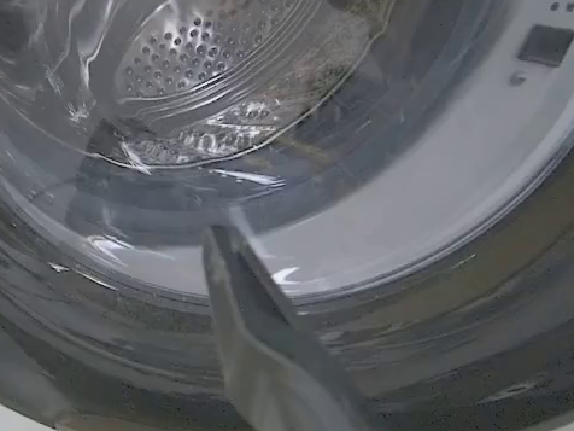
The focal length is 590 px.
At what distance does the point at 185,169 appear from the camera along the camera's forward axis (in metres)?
0.394

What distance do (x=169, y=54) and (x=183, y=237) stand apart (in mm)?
119

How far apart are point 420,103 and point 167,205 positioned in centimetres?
16.8

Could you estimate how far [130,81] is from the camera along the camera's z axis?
0.357m

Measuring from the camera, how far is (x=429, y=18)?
37.8 cm

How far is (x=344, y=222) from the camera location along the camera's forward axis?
425mm

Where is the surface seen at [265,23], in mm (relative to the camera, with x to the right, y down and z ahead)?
(-13, -116, 367)

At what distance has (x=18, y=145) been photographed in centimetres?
33.2

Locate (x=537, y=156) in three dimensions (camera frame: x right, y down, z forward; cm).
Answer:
(14.9, -3.7, 42.7)

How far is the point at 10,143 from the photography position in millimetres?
327

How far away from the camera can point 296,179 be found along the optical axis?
411 millimetres

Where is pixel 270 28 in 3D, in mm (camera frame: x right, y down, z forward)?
(-11, -114, 370)

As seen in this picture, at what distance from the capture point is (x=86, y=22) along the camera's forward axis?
1.072 ft

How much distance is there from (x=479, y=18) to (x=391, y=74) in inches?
2.13

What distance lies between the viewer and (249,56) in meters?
0.375
